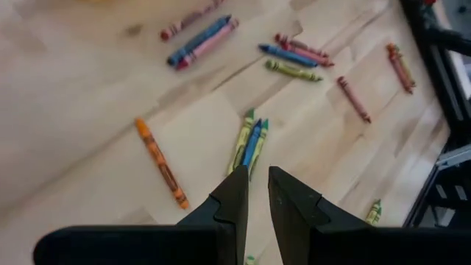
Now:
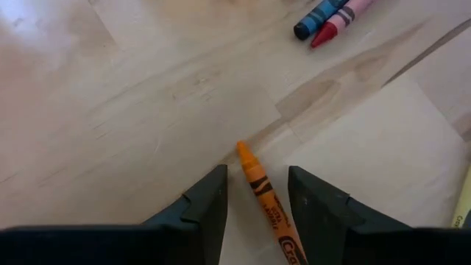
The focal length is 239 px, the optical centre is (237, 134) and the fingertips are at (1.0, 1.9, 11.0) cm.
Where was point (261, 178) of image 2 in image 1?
[148, 135]
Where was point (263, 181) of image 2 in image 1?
[149, 137]
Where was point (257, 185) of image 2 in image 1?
[146, 139]
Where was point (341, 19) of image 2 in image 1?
[189, 58]
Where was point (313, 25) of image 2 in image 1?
[176, 59]
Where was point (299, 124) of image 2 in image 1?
[169, 109]
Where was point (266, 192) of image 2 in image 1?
[152, 143]
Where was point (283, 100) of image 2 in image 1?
[161, 96]
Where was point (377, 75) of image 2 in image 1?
[206, 87]
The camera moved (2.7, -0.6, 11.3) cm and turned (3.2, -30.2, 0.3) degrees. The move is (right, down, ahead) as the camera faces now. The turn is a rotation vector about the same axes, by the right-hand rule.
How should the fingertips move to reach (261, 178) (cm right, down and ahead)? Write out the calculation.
In image 1: (148, 135)
Lens distortion: small
Corrected for the turn = (148, 135) rotated by (-3.2, 30.2, -0.3) degrees = (278, 148)
Disparity in y = 148 - 178 = -30 px
Pixels from centre = 148 - 134 = 14 px
Depth = (focal length × move down - pixels from centre × move ahead) / disparity = (239 × (-0.6) - 14 × 11.3) / (-30) = (-143.4 - 158.2) / (-30) = -301.6 / (-30) = 10.1 cm
Right of the camera = (x - centre x) × depth / focal length = (261 - 237) × 10.1 / 239 = 1.0 cm
Down from the camera = (y - centre y) × depth / focal length = (178 - 134) × 10.1 / 239 = 1.9 cm
Offset = (right, down, depth) - fingertips = (1.0, 1.9, 10.1) - (1.0, 1.9, 11.0) = (0.0, 0.0, -0.9) cm
Between the fingers? yes
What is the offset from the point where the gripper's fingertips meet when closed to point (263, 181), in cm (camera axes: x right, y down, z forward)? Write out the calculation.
In image 1: (149, 137)
Lens distortion: small
Corrected for the turn = (149, 137) rotated by (-3.2, 30.2, -0.3) degrees = (279, 150)
Disparity in y = 150 - 181 = -31 px
Pixels from centre = 150 - 134 = 16 px
Depth = (focal length × move down - pixels from centre × move ahead) / disparity = (239 × (-0.6) - 16 × 11.3) / (-31) = (-143.4 - 180.8) / (-31) = -324.2 / (-31) = 10.5 cm
Right of the camera = (x - centre x) × depth / focal length = (263 - 237) × 10.5 / 239 = 1.1 cm
Down from the camera = (y - centre y) × depth / focal length = (181 - 134) × 10.5 / 239 = 2.1 cm
Offset = (right, down, depth) - fingertips = (1.1, 2.1, 10.5) - (1.0, 1.9, 11.0) = (0.1, 0.2, -0.5) cm
Between the fingers? yes
